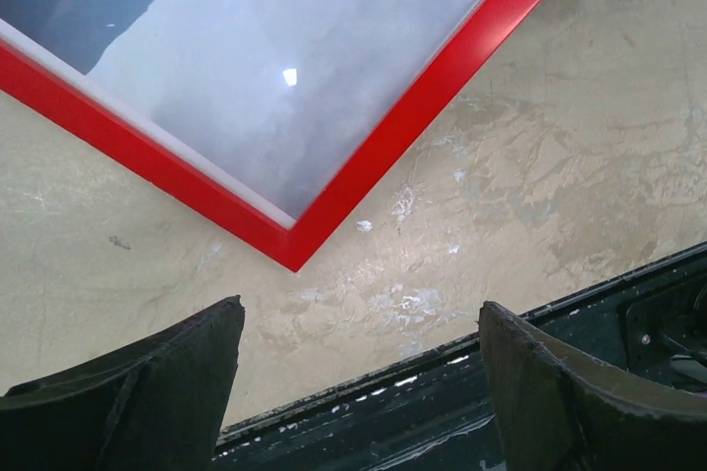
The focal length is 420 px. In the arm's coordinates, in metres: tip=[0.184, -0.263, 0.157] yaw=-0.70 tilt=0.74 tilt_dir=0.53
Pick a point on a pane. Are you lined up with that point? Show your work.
Pane: pixel (268, 80)
Spot straight below the gripper: (313, 250)
Error right in the image: about -0.022 m
Error up in the image: about 0.101 m
Image right, in the arm's axes = (cos(yaw), sin(yaw)) = (cos(-0.70), sin(-0.70)) = (0.765, -0.644)
Image up, in the arm's axes = (-sin(yaw), cos(yaw)) = (0.644, 0.765)
Move = error right * image right + error up * image up = -0.022 * (0.765, -0.644) + 0.101 * (0.644, 0.765) = (0.048, 0.091) m
New position = tip + move = (0.184, -0.263) + (0.048, 0.091) = (0.232, -0.172) m
Length of the move = sqrt(0.048^2 + 0.091^2) = 0.103 m
Lined up (within 0.02 m)? 0.103 >= 0.02, so no
